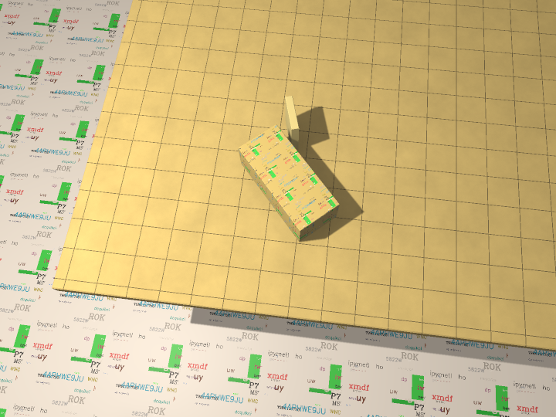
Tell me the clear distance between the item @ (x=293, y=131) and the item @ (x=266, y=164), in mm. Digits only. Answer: 11
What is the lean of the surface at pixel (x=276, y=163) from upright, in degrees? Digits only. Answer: 90
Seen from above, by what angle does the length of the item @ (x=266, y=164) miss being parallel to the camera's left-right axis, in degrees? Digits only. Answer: 55
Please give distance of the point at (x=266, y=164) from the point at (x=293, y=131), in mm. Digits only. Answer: 80
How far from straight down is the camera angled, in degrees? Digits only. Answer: 20
